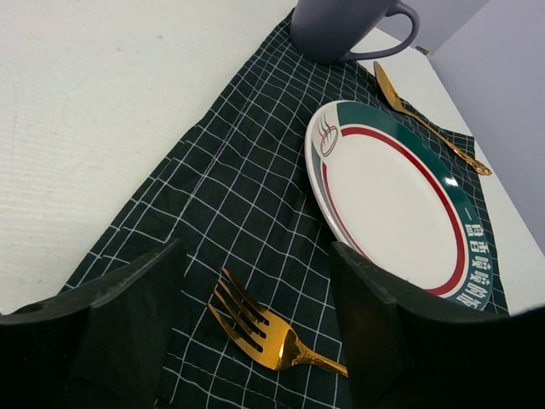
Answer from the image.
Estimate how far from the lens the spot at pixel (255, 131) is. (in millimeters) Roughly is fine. 236
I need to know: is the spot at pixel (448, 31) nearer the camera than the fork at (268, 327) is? No
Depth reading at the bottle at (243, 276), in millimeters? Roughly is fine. Not in the image
